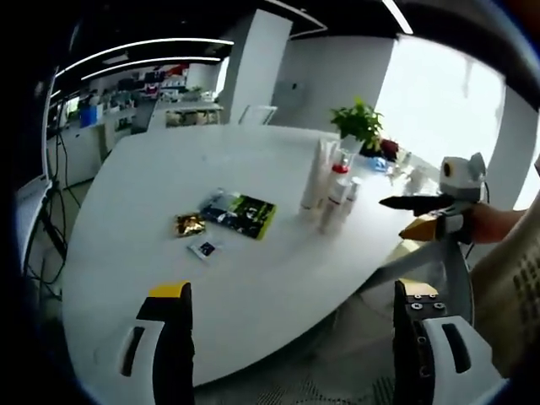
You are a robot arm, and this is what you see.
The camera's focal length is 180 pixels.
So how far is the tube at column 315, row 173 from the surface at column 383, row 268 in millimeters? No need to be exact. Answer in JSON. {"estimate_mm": 243}
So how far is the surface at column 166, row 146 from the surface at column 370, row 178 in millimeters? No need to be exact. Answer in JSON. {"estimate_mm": 927}
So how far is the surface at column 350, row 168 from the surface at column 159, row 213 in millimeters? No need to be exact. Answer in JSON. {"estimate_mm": 789}
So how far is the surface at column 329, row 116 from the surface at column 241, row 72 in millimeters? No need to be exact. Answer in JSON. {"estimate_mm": 1526}
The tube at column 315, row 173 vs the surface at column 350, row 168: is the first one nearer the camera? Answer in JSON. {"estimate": true}
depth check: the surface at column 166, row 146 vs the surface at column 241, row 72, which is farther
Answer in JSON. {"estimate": "surface at column 241, row 72"}
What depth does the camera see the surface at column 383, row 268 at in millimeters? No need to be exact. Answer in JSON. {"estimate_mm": 320}
